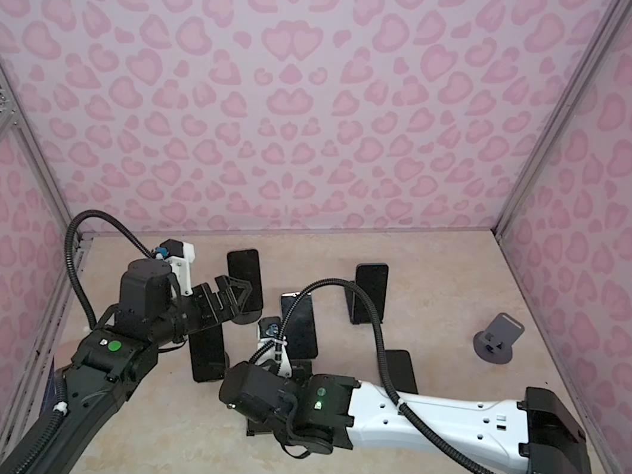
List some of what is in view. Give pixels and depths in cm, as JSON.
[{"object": "grey round stand", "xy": [494, 344], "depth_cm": 95.7}, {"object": "left black phone", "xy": [207, 349], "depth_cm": 90.9}, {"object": "back centre black phone", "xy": [244, 263], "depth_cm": 98.7}]
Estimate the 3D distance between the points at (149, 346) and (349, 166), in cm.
74.7
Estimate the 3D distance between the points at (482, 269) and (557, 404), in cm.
77.0
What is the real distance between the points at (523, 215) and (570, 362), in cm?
39.3
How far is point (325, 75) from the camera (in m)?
0.943
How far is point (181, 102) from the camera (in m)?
0.979
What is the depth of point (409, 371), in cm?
96.3
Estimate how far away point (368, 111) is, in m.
1.001
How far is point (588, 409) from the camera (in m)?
0.966
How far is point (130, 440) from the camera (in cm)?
87.6
